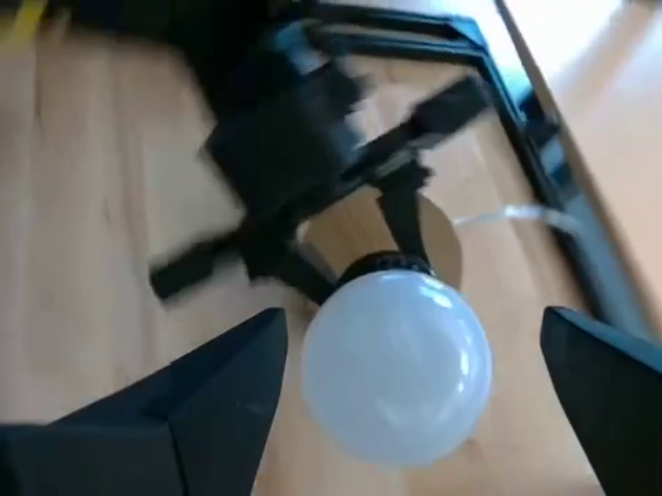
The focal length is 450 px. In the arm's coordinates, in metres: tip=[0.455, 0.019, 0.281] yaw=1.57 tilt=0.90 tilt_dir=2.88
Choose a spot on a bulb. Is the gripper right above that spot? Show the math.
Bulb: at (396, 349)
Spot straight below the gripper: (371, 361)
Offset right in the image ≈ 0.007 m
Offset up in the image ≈ 0.004 m
Image right, in the arm's axes = (cos(yaw), sin(yaw)) = (cos(1.57), sin(1.57)) = (0.001, 1.000)
Image up, in the arm's axes = (-sin(yaw), cos(yaw)) = (-1.000, 0.001)
Move = offset right × image right + offset up × image up = 0.007 × (0.001, 1.000) + 0.004 × (-1.000, 0.001) = (-0.004, 0.007) m
New position = tip + move = (0.455, 0.019) + (-0.004, 0.007) = (0.451, 0.026) m
Distance to move = √((-0.004)² + 0.007²) = 0.008 m
Lined up (within 0.02 m)? 0.008 < 0.02, so yes
